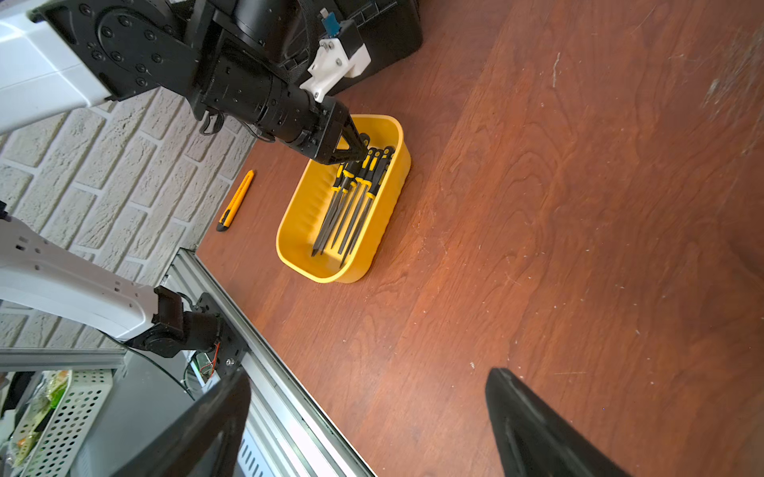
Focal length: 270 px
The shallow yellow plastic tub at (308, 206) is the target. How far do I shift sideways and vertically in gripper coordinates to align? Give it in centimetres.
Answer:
Shift 10.9 centimetres to the left and 7.9 centimetres down.
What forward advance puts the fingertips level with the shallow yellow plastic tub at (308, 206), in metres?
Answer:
0.375 metres along the approach axis.
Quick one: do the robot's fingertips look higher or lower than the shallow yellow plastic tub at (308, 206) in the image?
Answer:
The robot's fingertips are lower in the image.
